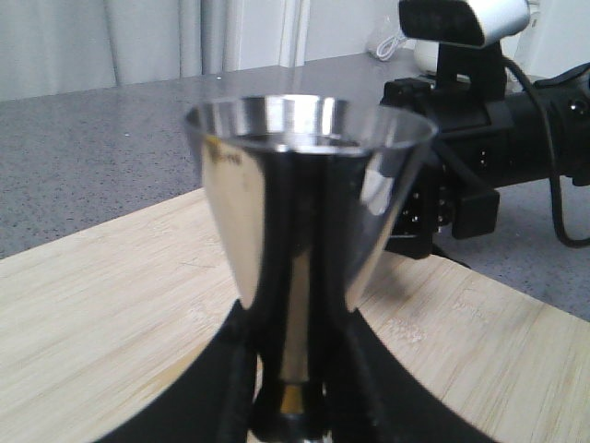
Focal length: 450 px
**Let me know how far beyond pixel (407,424) pixel (71,39) sits along the viewing direction. In mm, please.**
498 millimetres.

**Give me the depth of pixel (265,427). In mm, please.**
99 millimetres.

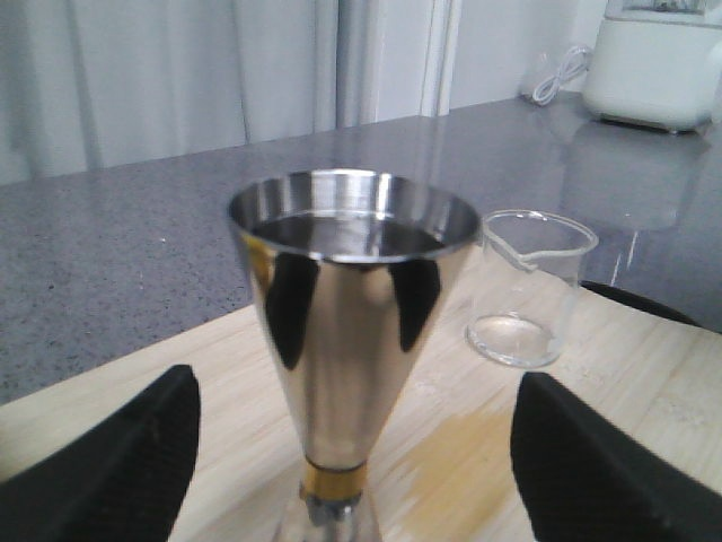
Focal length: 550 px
**Let me know how far beyond pixel (146,492) pixel (494,250) sits along the viewing direction. In mm, please.**
163 millimetres.

**Give me the depth of pixel (384,445). In mm, please.**
210 millimetres.

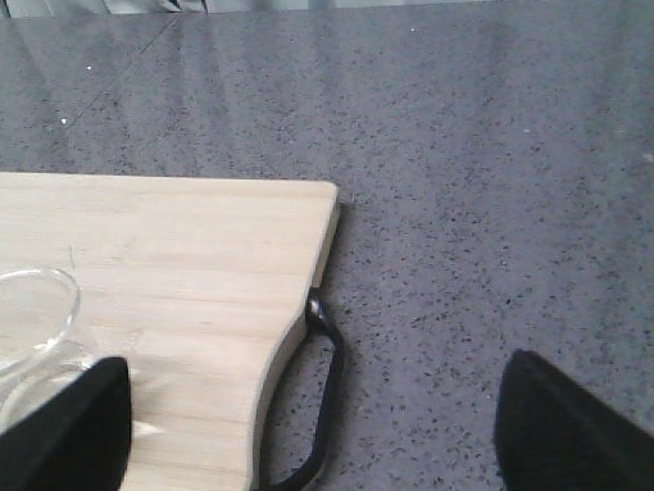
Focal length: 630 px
**Give me the depth of pixel (317,216). In mm, please.**
322 millimetres.

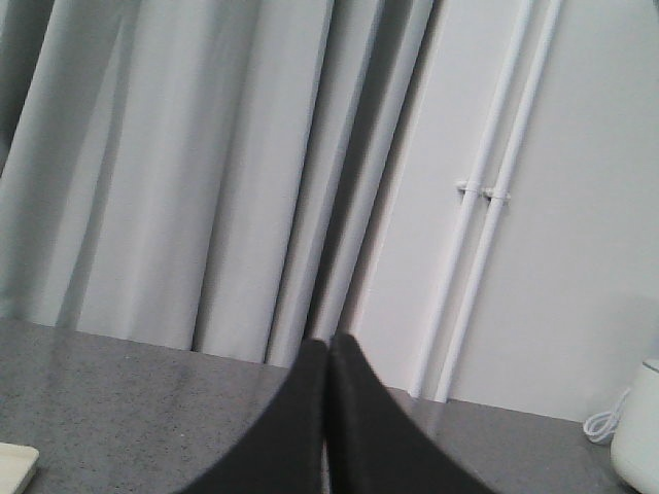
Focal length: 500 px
**Give me the depth of pixel (592,327). In mm, please.**
881 millimetres.

